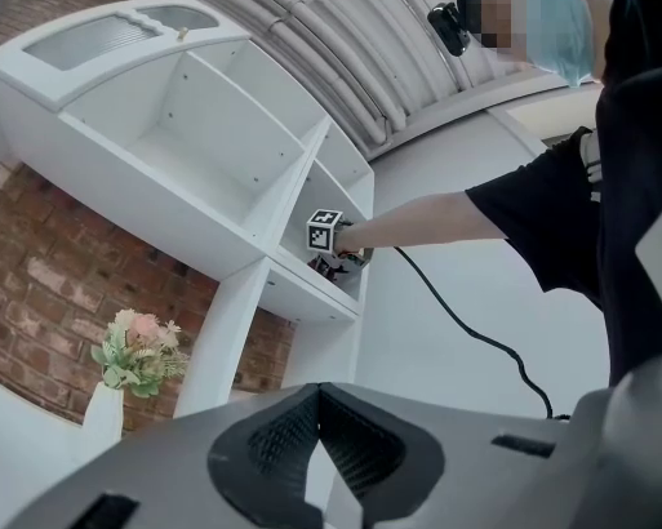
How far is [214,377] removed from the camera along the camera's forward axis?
0.723 feet

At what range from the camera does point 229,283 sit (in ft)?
1.264

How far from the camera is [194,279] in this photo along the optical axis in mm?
463

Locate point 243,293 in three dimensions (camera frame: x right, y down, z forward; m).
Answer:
(-0.142, 0.045, 0.294)

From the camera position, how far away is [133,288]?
0.337m

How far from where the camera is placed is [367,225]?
40.8 cm

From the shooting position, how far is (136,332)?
0.211 m

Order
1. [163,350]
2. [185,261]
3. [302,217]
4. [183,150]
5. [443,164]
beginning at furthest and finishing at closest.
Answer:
1. [443,164]
2. [302,217]
3. [183,150]
4. [185,261]
5. [163,350]

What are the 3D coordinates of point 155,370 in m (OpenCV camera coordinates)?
(-0.301, 0.177, 0.228)

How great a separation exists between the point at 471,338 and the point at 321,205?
2.142ft

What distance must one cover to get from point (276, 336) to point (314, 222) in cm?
41.6

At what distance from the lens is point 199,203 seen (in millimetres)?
239

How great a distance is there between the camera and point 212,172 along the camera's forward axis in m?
0.506

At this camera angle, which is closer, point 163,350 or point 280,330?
point 163,350

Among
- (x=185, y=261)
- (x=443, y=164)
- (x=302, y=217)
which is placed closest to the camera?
(x=185, y=261)

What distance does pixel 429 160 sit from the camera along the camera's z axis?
3.800 feet

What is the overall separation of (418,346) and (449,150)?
1201mm

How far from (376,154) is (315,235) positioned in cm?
123.7

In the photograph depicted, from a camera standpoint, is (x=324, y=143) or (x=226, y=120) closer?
(x=226, y=120)

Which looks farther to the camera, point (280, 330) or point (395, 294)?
point (395, 294)

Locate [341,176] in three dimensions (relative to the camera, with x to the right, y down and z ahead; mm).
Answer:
(49, -396, 847)

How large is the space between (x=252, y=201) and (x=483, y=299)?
840 millimetres

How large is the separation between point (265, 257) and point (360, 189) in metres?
0.614
